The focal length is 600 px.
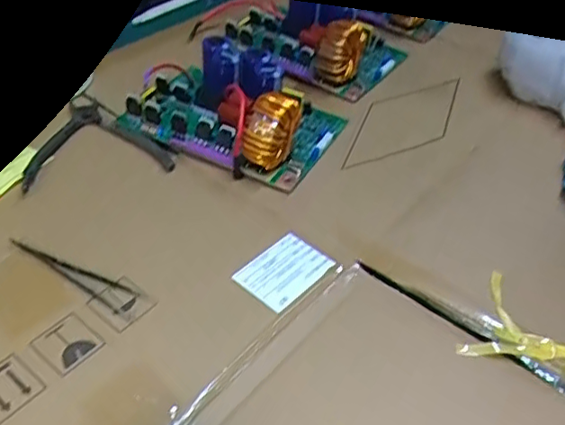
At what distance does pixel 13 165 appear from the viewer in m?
0.53

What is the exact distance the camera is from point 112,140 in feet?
1.88

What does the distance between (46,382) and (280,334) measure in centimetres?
15.8

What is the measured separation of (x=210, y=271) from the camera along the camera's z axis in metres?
0.47

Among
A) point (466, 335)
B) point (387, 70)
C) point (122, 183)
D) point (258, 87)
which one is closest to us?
point (466, 335)

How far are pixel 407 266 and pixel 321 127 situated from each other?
186mm

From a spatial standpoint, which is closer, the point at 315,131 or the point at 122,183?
the point at 122,183

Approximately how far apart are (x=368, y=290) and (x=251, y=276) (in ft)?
0.29

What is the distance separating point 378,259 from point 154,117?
255mm

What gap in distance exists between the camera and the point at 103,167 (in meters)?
0.55

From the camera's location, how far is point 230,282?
46.2 centimetres

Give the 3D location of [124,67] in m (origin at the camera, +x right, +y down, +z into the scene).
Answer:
(-0.180, -0.165, 0.678)

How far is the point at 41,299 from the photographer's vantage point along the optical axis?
0.44 meters

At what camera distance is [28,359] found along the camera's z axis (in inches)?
15.66

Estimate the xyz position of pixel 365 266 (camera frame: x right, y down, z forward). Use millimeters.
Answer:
(66, 43, 472)

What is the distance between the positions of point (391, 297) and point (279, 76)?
243mm

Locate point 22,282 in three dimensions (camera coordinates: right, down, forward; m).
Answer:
(-0.194, 0.052, 0.445)

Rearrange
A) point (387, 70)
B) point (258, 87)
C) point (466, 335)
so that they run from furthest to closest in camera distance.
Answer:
point (387, 70) → point (258, 87) → point (466, 335)

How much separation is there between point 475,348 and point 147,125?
354 mm

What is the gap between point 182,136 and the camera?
561 mm

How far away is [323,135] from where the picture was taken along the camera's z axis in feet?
1.88

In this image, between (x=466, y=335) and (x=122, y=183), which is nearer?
(x=466, y=335)

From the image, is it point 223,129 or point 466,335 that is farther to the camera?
point 223,129
